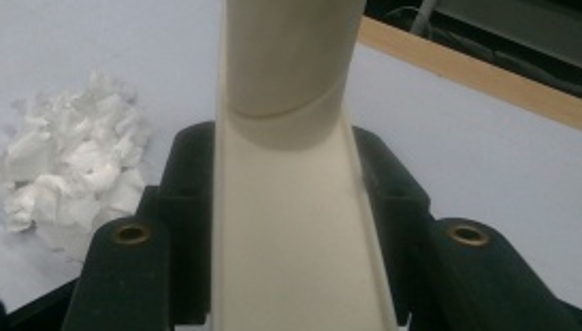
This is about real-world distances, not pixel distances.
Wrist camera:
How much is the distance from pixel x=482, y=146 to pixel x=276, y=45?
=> 275 mm
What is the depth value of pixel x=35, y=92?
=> 268 mm
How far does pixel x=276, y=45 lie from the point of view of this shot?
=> 83 mm
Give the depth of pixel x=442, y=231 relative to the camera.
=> 76 mm
